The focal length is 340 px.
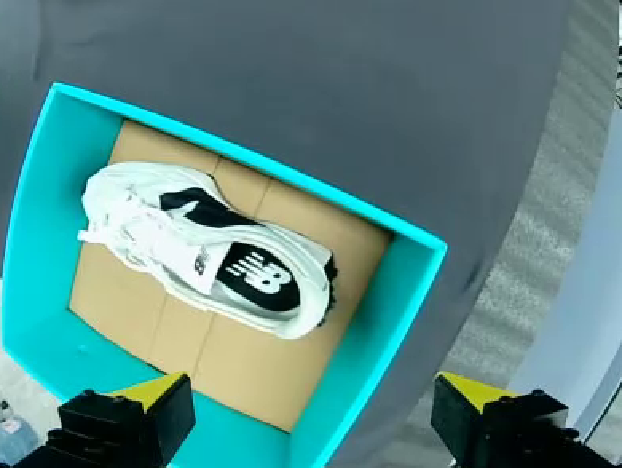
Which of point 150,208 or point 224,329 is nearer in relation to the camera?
point 150,208

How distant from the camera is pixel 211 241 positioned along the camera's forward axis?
0.268 m

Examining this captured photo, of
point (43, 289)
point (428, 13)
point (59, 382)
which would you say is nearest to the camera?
point (59, 382)

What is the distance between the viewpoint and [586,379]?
397mm

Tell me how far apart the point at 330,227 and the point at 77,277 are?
34.7cm

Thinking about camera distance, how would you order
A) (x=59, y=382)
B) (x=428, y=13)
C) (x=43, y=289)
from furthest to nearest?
(x=428, y=13), (x=43, y=289), (x=59, y=382)

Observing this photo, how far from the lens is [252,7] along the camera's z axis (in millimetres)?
346

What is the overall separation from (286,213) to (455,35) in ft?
1.008

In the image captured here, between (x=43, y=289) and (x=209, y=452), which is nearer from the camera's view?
(x=209, y=452)

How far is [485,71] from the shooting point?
1.131ft

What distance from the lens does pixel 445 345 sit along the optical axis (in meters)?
0.374

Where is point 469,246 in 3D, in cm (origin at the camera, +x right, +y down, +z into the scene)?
(18.5, 1.3, 36.3)

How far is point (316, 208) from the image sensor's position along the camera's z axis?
36.0 cm

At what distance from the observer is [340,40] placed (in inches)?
13.70

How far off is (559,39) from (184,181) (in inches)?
21.57

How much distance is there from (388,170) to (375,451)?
37.1cm

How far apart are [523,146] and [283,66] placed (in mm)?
307

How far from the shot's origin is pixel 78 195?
33.4 centimetres

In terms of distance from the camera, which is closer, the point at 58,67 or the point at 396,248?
the point at 396,248

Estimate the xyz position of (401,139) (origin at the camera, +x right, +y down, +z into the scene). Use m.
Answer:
(0.099, -0.105, 0.355)

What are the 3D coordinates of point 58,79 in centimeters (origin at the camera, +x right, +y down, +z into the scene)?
(-37.7, -23.7, 35.9)

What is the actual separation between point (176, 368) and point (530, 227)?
483 mm

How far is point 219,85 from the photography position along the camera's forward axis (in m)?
0.356
